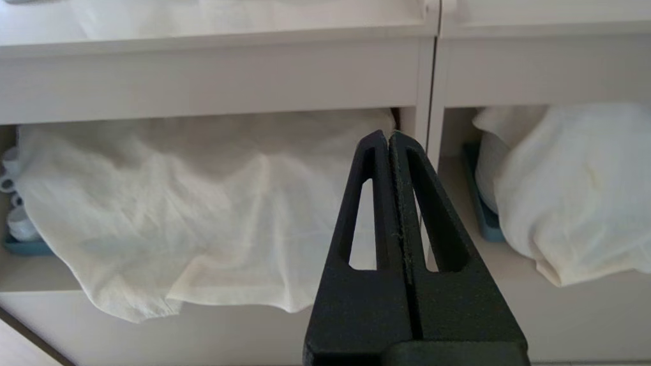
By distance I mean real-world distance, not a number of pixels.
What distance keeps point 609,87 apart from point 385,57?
258 mm

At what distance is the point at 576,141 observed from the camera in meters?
0.62

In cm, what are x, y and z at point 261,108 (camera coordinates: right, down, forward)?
(-7.4, -8.9, 49.5)

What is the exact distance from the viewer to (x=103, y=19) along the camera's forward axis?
0.48 m

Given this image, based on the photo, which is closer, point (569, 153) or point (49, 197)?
point (569, 153)

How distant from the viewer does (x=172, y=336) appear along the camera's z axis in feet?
3.09

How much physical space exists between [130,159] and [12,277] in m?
0.36

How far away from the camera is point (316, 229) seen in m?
0.75

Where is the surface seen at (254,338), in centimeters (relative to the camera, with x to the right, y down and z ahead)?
(-15.2, 34.0, 93.7)

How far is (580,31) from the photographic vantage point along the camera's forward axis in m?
0.39

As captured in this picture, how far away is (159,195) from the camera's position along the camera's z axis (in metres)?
0.76

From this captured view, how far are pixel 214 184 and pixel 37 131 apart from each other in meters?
0.39

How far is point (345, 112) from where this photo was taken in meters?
0.76

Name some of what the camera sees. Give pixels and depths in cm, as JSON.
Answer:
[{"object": "cloth-covered shelf", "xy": [198, 192], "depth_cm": 74.3}]

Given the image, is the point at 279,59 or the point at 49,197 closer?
the point at 279,59

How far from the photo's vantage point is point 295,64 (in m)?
0.45

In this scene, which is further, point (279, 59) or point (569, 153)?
point (569, 153)

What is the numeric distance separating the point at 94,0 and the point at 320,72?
0.31 meters
